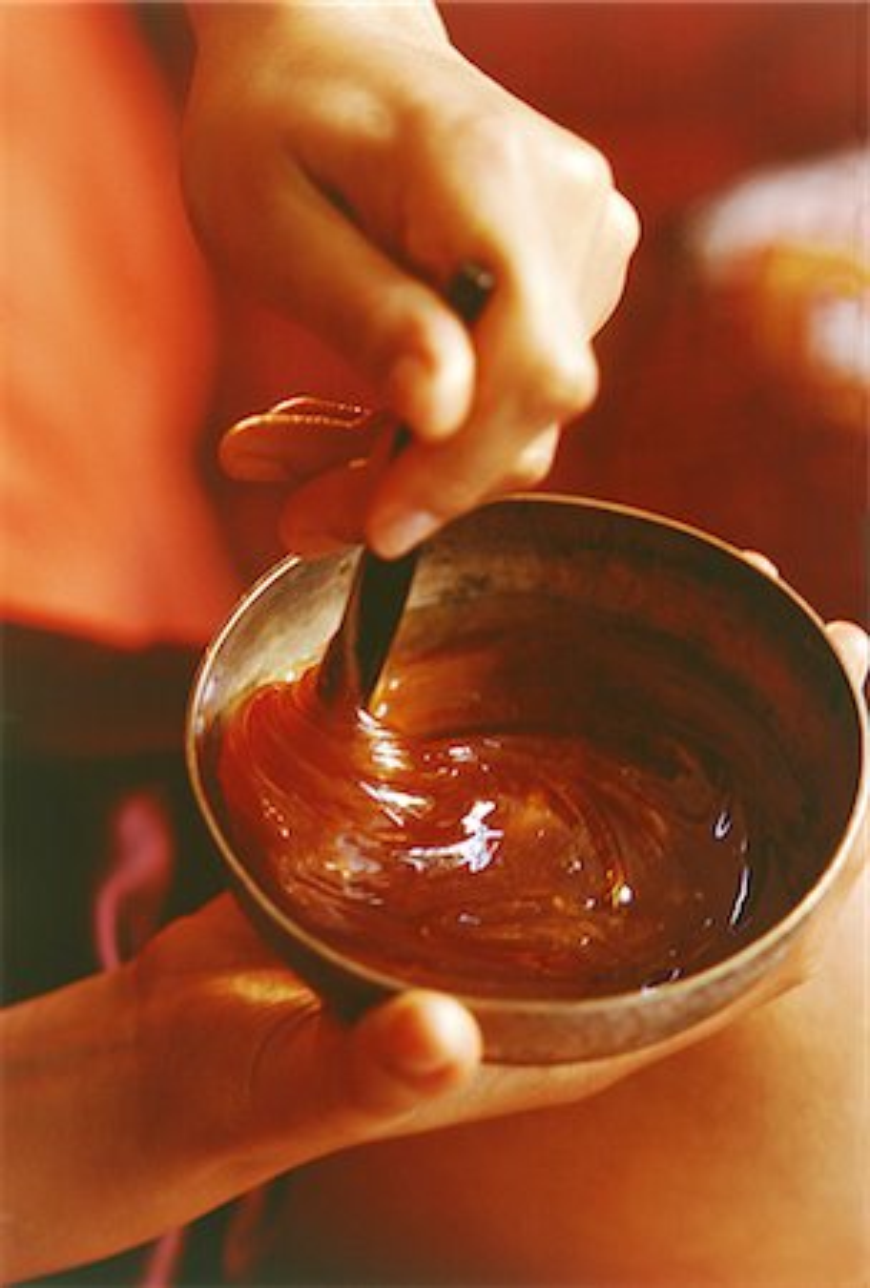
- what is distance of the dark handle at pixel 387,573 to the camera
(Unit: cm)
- 51.7 cm
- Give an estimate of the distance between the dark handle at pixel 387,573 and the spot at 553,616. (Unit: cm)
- 6.1 cm
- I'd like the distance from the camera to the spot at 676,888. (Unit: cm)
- 52.4 cm
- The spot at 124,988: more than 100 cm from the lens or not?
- No
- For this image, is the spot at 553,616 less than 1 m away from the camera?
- Yes
